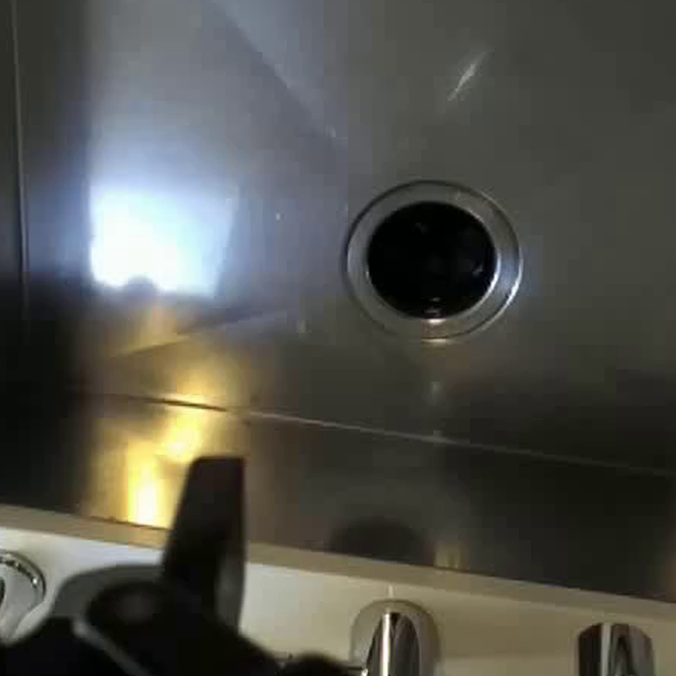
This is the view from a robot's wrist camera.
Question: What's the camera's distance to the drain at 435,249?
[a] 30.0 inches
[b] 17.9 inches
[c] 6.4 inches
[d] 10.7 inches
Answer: a

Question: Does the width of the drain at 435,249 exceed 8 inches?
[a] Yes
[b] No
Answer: b

